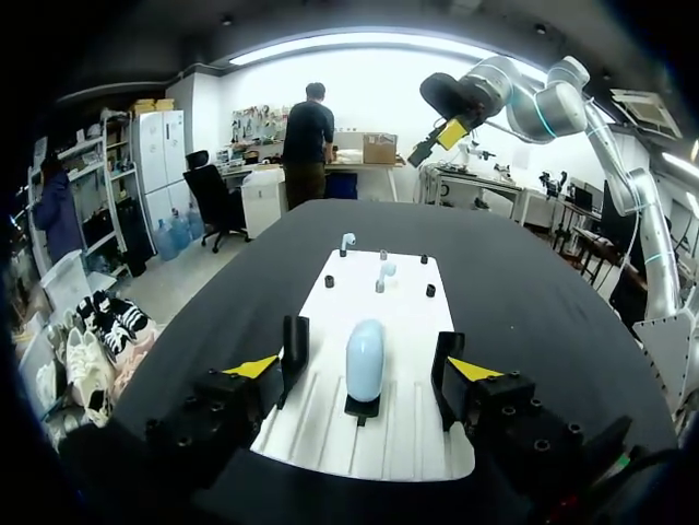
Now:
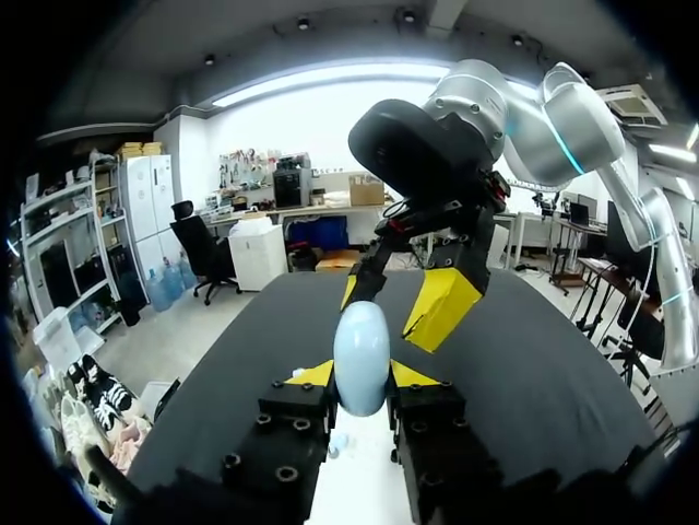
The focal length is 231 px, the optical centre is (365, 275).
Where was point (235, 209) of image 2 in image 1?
[246, 162]
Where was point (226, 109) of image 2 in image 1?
[242, 68]
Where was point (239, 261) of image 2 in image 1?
[250, 211]
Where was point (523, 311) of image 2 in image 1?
[519, 240]
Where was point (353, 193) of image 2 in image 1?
[366, 151]
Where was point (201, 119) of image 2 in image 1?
[215, 77]
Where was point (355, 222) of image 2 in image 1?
[365, 180]
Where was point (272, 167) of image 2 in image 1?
[285, 124]
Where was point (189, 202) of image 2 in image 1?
[204, 152]
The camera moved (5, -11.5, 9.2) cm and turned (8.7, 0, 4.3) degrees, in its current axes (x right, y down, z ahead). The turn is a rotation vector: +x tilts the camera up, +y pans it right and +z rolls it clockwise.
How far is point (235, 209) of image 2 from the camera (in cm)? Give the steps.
Same point in image 1: (246, 162)
Lens distortion: too large to triangulate
Estimated depth ≈ 282.3 cm
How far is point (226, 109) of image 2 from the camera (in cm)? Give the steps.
Same point in image 1: (242, 68)
Lens distortion: too large to triangulate
Estimated depth ≈ 241.8 cm
